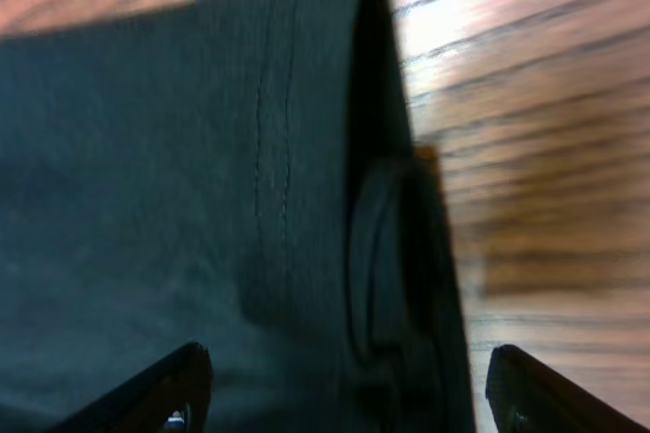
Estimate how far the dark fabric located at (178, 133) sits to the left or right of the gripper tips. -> left: 5.2 cm
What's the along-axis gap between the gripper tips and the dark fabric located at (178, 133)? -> 4.8 cm
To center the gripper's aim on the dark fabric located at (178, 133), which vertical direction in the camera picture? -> up
